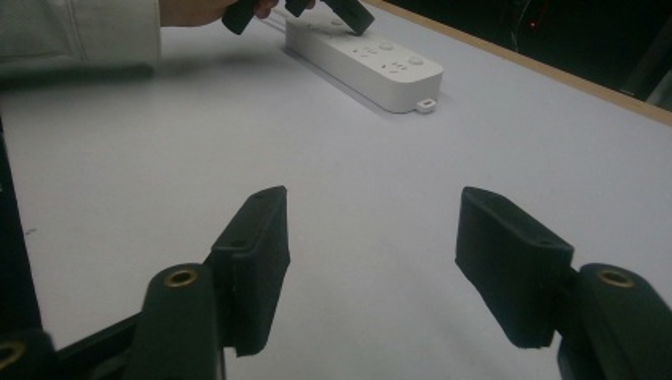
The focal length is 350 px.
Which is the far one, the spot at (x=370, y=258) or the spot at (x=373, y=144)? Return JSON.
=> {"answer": "spot at (x=373, y=144)"}
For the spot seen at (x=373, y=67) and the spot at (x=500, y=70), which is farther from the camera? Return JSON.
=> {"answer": "spot at (x=500, y=70)"}
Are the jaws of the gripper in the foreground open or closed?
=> Open
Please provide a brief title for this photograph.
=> Gripper Facing a Power Strip on a Table
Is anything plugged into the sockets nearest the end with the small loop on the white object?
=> No, they are empty
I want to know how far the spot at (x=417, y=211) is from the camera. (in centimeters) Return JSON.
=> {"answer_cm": 22.7}
